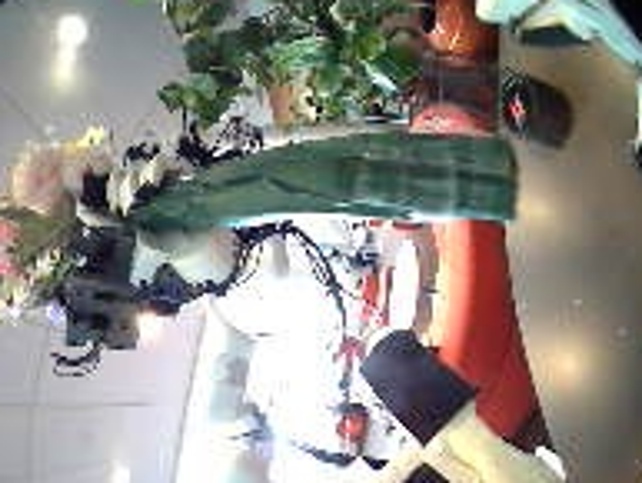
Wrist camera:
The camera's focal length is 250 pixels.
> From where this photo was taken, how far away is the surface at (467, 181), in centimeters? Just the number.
10.5
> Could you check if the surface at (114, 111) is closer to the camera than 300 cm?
Yep
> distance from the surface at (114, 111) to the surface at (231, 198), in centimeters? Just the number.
238.9
